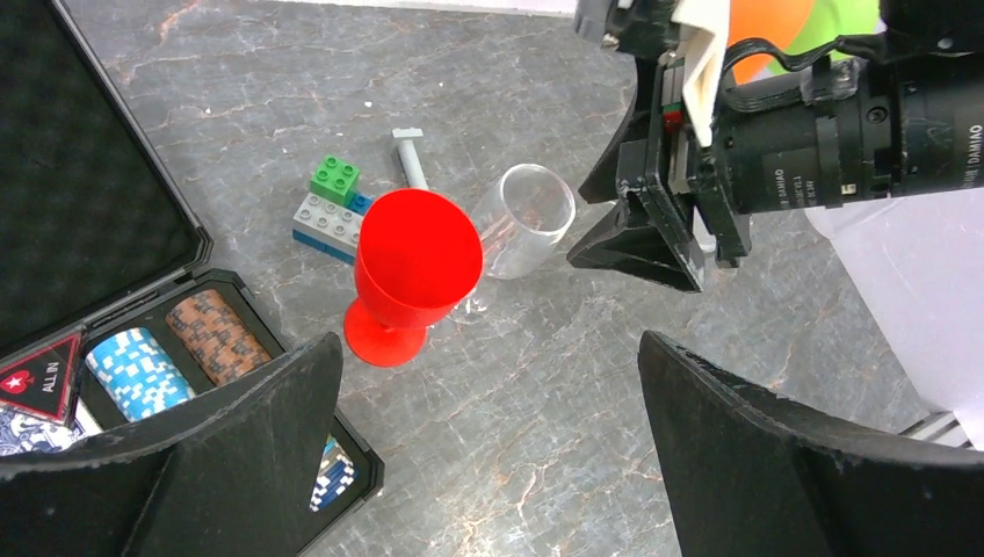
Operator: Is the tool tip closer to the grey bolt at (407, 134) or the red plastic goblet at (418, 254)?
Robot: the red plastic goblet
